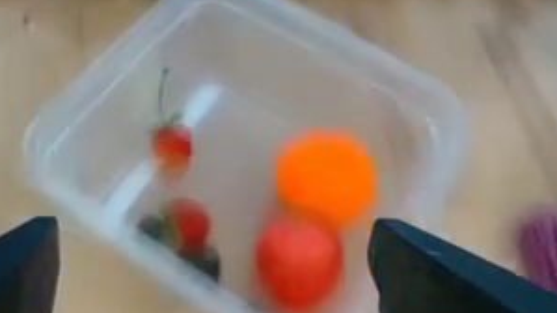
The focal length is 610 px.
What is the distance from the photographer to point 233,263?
315mm

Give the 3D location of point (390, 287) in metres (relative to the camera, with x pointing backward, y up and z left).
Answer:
(-0.103, -0.021, -0.017)

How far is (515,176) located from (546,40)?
127 millimetres

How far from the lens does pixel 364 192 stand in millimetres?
317

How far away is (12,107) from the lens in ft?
1.147

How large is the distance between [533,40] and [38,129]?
0.350 metres

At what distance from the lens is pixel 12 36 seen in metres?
0.376

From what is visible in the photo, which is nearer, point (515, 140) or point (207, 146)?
point (207, 146)

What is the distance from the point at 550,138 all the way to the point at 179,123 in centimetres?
22.9

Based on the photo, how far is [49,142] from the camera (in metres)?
0.263

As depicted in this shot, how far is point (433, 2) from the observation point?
455mm

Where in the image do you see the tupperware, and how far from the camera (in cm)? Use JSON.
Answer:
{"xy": [382, 79], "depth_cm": 32.2}

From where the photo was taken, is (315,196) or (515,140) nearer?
(315,196)

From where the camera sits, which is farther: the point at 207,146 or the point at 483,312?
the point at 207,146

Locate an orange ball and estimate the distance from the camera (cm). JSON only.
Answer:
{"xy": [326, 174], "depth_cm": 31.3}

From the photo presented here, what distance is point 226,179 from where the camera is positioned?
338 mm

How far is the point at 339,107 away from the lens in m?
0.358

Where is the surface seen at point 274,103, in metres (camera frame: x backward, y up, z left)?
(-0.366, 0.032, 0.003)

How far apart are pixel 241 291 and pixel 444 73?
20.7cm
